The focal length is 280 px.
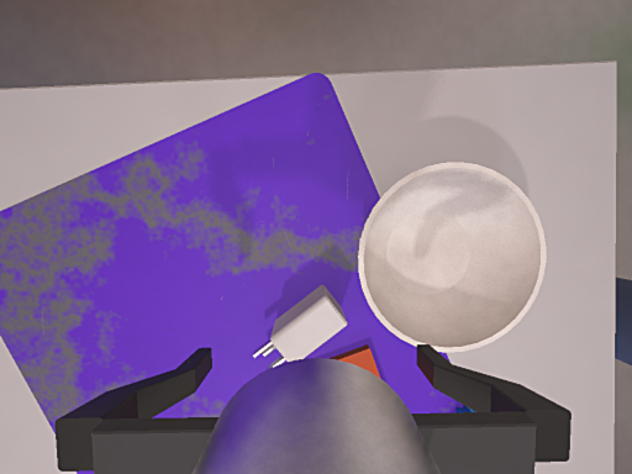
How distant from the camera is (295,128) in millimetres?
184

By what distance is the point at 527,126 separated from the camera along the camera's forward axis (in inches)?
7.51

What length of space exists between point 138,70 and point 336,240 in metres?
0.982

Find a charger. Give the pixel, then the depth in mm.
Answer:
[305, 327], 160 mm

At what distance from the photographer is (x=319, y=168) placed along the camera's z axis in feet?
0.611

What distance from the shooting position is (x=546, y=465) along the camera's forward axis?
0.207m

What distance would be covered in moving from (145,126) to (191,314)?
4.97 inches

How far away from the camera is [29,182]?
0.592 ft

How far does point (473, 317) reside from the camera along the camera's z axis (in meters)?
0.177

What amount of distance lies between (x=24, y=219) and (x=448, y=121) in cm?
28.5

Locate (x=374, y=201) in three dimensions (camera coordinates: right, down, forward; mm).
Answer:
(39, -24, 189)

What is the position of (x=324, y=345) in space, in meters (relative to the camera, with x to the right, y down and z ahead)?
(0.006, 0.075, 0.194)

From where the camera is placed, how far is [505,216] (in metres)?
0.172

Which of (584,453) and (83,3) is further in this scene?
(83,3)

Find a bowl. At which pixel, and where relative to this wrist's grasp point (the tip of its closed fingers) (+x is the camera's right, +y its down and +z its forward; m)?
(452, 257), offset (0.093, -0.045, 0.051)

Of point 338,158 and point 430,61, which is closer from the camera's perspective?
point 338,158

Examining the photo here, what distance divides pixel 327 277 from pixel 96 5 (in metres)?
1.148

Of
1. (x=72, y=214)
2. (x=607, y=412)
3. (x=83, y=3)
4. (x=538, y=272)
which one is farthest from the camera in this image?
(x=83, y=3)

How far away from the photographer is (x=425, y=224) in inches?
7.37
